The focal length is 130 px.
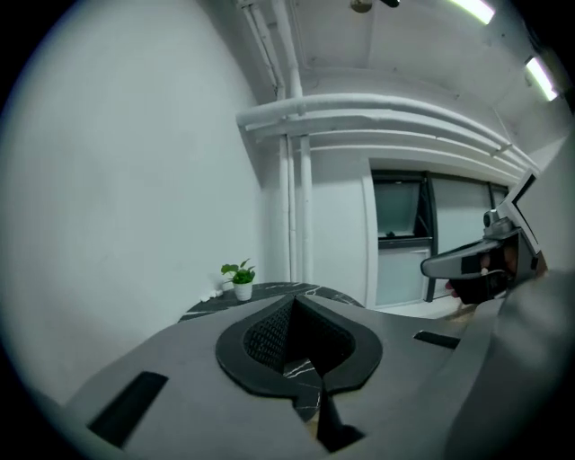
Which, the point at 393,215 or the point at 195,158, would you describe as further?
the point at 393,215

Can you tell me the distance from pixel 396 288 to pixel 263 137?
2.09 metres

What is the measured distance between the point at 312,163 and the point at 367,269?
1053 mm

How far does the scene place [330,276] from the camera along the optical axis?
3.524 feet

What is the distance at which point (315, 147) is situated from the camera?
3.869ft

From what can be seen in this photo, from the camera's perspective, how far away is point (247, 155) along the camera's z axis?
1.01 metres

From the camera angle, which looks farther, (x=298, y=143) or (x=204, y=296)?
(x=298, y=143)

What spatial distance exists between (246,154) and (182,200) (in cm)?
72.4

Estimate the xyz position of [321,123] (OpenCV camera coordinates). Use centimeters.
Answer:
(25.8, -89.3, 95.4)

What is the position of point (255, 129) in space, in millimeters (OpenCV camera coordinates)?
(-307, -884, 1020)

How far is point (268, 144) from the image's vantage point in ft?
4.21

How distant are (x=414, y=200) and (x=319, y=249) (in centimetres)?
137.9

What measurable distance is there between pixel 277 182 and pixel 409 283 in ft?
5.87

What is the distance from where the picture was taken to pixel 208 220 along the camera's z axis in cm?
64.1

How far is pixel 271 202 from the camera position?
124.5cm

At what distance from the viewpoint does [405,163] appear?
111.9 centimetres

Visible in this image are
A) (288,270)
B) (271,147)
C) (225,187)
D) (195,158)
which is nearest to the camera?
(195,158)

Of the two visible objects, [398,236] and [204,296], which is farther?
[398,236]

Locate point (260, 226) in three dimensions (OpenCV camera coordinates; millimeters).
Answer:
(-278, -25, 1223)

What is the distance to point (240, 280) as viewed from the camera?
643mm

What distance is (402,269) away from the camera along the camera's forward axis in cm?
119.7

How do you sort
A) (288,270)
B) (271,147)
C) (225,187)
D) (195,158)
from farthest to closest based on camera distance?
(271,147) > (288,270) > (225,187) > (195,158)

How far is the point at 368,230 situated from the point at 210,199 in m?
1.15
